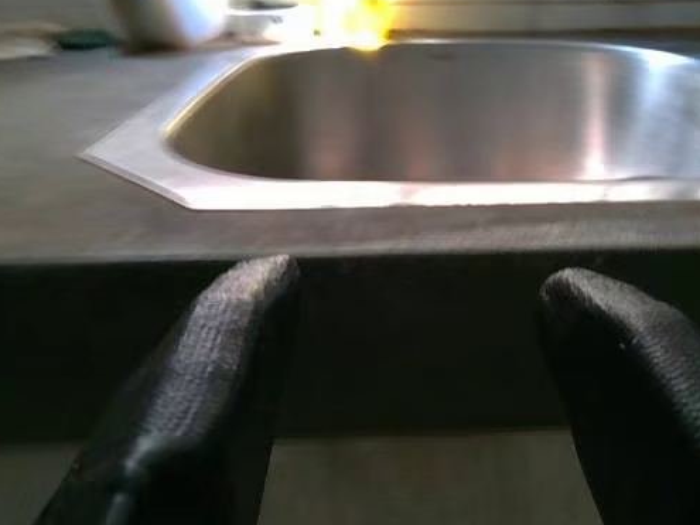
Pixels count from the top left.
**Check if the surface at column 320, row 36 is closer to camera than the surface at column 204, row 331. Reply YES or NO.**
NO

**What's the range from the camera to the surface at column 354, row 145?**
65.2 cm from the camera.

**am i right that the surface at column 357, row 221 is further from camera than the surface at column 613, row 510
Reply YES or NO.**
YES

**Estimate how far from the lens the surface at column 613, row 159 is.**
Roughly 59.3 cm from the viewpoint.

